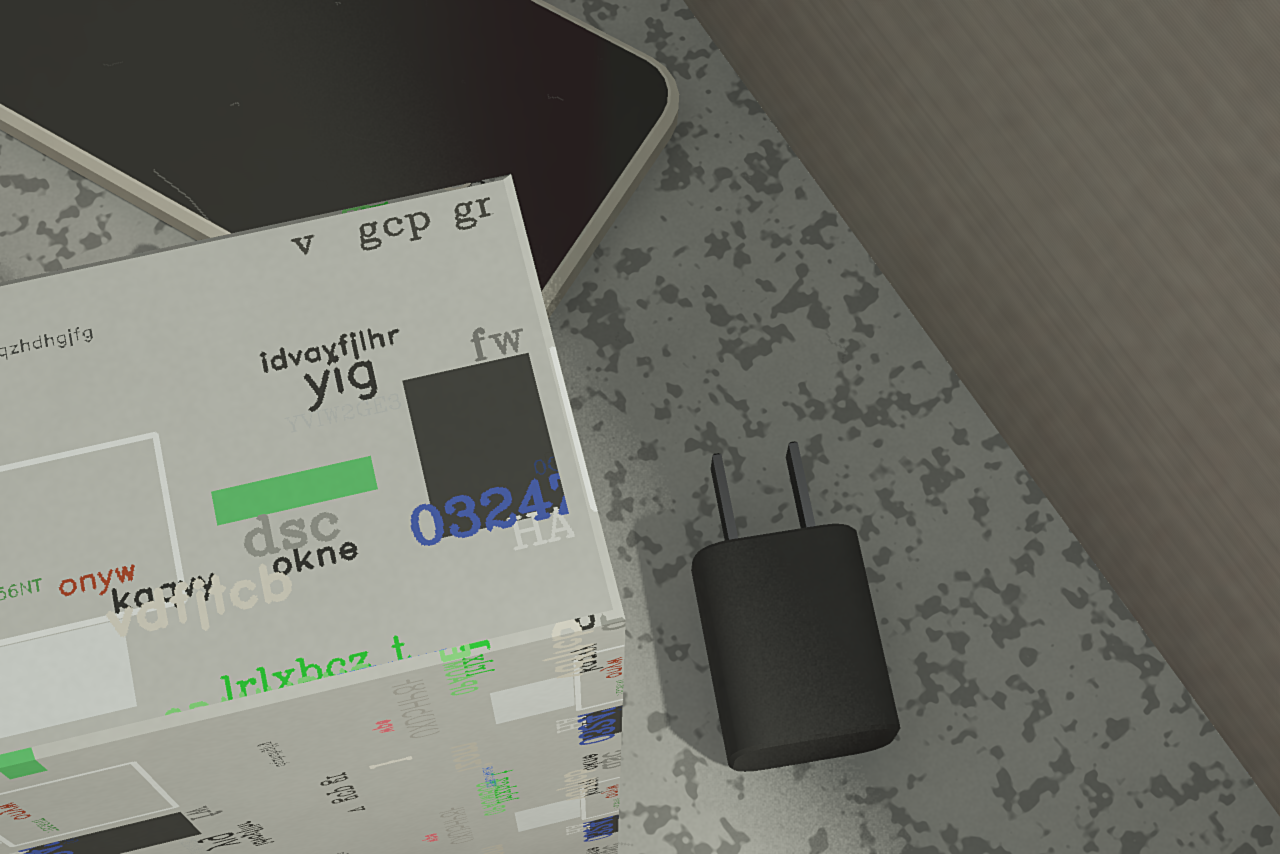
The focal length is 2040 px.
**Question:** How far does the camera sit from the plug near (792,638)?
**Answer:** The estimated depth of the plug near (792,638) from the camera is 31.6 cm.

**Question:** Farther one, the surface at (187,14) or the surface at (1226,678)?
**Answer:** Depth comparison of the surface at (187,14) and the surface at (1226,678): the farther is the surface at (187,14).

**Question:** Tell which is farther away: the surface at (310,839) or the surface at (854,748).
**Answer:** Given the surface at (310,839) and the surface at (854,748), the farther one from the lens is the surface at (854,748).

**Question:** So how far away from us is the surface at (754,29) in this picture?
**Answer:** In this image, the depth of the surface at (754,29) is roughly 35.4 cm.

**Question:** Is the surface at (958,311) further back in the scene than the surface at (326,232)?
**Answer:** Yes

**Question:** Estimate the true distance between the surface at (187,14) and the plug near (792,638).
**Answer:** The direct distance between the surface at (187,14) and the plug near (792,638) works out to 15.8 cm.

**Question:** What's the 3D distance the surface at (1226,678) to the surface at (310,839)?
**Answer:** The vector from the surface at (1226,678) to the surface at (310,839) has a length of 16.7 cm.

